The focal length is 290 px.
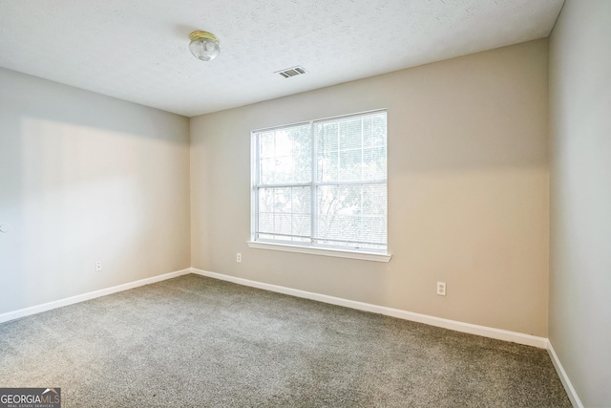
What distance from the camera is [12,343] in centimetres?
236

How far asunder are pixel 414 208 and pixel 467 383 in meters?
1.45

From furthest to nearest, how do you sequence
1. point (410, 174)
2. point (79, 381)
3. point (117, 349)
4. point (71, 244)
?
point (71, 244), point (410, 174), point (117, 349), point (79, 381)

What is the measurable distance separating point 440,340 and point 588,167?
1632 millimetres

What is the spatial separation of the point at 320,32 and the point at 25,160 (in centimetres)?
318

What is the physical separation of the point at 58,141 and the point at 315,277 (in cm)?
325

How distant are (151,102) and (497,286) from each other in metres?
4.44

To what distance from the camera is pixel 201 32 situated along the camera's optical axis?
7.16 feet

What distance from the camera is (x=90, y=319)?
2.84m

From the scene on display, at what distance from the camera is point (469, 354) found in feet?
7.16

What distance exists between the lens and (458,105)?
8.40 ft

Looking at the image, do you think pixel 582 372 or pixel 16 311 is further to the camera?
pixel 16 311

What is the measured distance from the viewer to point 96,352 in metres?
2.22

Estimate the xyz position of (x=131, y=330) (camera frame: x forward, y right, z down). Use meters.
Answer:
(2.61, -1.58, 1.15)

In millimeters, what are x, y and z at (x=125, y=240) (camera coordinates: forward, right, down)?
(3799, -2378, 479)

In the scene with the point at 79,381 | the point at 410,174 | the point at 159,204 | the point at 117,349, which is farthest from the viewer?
the point at 159,204

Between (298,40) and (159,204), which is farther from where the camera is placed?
(159,204)

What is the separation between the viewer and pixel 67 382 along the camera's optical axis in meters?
1.85

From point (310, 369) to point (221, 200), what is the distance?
282 cm

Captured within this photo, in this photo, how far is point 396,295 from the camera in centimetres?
289

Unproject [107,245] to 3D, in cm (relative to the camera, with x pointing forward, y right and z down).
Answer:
(361, -249, 52)

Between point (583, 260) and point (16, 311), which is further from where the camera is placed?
point (16, 311)

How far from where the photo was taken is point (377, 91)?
296 centimetres
